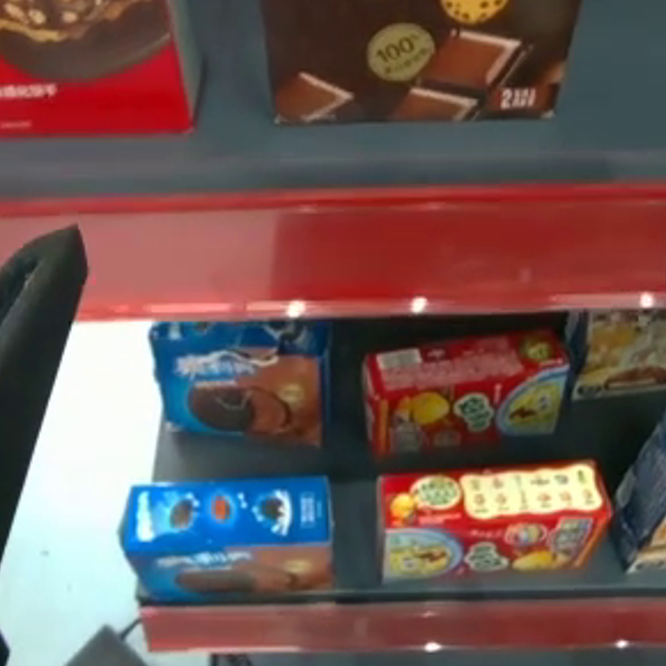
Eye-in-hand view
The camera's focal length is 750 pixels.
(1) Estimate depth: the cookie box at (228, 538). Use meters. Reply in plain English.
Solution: From where the picture was taken, the cookie box at (228, 538) is about 0.477 meters away.
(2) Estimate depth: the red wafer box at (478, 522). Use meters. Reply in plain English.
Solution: From where the picture was taken, the red wafer box at (478, 522) is about 0.482 meters away.
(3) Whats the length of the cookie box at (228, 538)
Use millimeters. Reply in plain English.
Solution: Tip to tip, the cookie box at (228, 538) measures about 134 millimeters.
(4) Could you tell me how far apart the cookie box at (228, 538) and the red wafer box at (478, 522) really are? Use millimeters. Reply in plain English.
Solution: The direct distance between the cookie box at (228, 538) and the red wafer box at (478, 522) works out to 161 millimeters.
